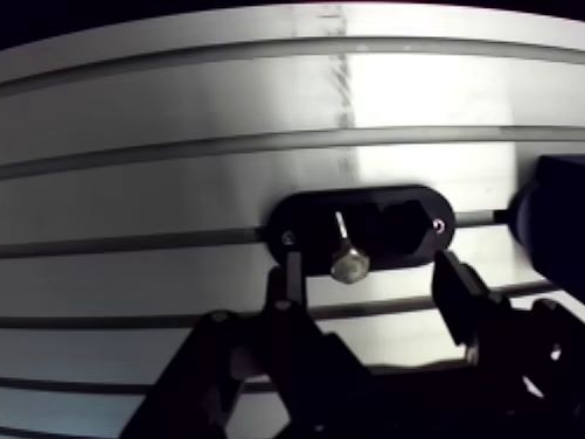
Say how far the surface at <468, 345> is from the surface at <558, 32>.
About 20.7 cm, straight-line.
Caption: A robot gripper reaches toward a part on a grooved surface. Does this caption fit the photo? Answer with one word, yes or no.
Yes
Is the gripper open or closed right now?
The gripper is open, with a gap between its two dark fingers.
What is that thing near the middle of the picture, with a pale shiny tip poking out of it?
It is a black, rounded oblong piece with a small metallic bolt-like part in it.
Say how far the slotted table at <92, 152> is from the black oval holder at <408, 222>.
Somewhere around 17.8 cm.
